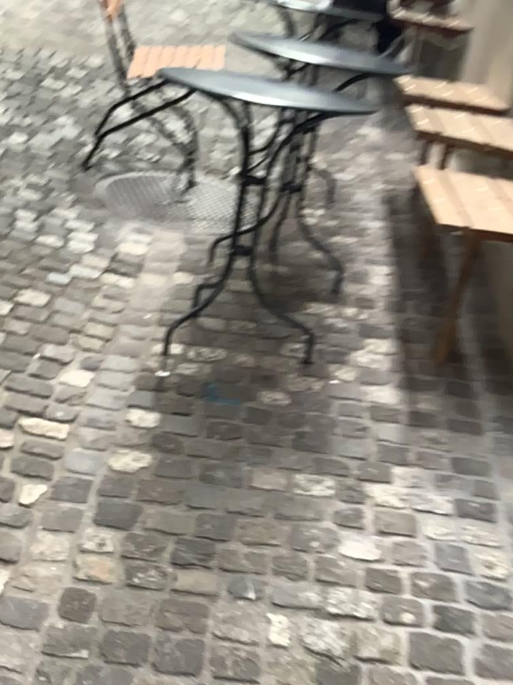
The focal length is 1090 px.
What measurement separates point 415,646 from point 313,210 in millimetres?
2569

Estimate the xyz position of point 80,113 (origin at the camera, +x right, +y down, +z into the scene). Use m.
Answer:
(-0.80, -1.04, 4.98)

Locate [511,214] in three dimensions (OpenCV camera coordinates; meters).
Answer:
(0.66, -0.33, 2.88)

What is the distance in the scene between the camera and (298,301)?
353 centimetres

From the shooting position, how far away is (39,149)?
4.43 meters

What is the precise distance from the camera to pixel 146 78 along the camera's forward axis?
14.8 ft

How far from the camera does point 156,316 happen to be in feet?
10.8

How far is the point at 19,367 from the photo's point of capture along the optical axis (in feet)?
9.35

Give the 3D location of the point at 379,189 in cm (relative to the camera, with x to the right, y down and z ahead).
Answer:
(52, -64, 468)

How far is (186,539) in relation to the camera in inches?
90.9

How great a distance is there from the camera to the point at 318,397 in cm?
295

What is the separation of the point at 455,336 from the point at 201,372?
2.63 feet

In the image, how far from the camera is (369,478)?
2.61 meters

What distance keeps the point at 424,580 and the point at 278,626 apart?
14.4 inches

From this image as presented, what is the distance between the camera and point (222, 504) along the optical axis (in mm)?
2446
